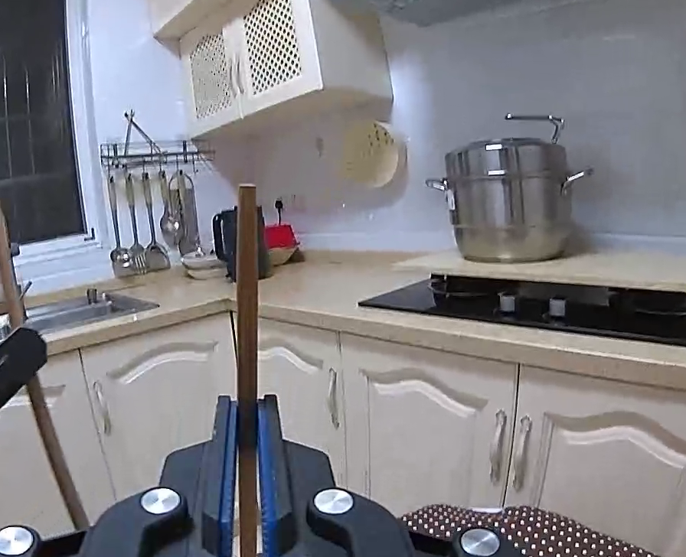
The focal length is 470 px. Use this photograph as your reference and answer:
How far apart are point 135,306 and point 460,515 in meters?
1.001

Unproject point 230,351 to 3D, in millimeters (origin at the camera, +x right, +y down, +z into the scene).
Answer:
(-293, 193, 1219)

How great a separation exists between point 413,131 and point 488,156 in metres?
0.546

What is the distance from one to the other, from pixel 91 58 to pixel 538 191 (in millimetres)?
1496

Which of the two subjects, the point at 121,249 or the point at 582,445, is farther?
the point at 121,249

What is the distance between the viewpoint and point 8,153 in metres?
1.276

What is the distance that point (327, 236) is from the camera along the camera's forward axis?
1.718 m

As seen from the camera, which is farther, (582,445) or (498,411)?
(498,411)

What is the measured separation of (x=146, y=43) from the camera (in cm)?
153.1

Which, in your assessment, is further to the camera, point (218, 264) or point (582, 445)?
point (218, 264)

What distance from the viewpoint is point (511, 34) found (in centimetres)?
108.4

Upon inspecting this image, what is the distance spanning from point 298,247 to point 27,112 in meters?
1.134

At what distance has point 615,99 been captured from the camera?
945mm

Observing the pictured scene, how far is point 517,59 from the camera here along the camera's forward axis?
3.585 ft

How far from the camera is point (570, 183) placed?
84.4 cm

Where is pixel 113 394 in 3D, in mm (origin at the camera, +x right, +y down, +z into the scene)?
(-523, 272, 983)

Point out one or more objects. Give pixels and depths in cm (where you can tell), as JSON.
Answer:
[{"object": "steel steamer pot", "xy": [508, 200], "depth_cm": 87.1}, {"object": "wall rack", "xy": [151, 158], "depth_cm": 156.6}, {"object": "sink", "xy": [65, 314]}, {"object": "black hob", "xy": [550, 300], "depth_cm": 78.6}]

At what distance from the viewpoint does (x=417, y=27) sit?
126.6 centimetres
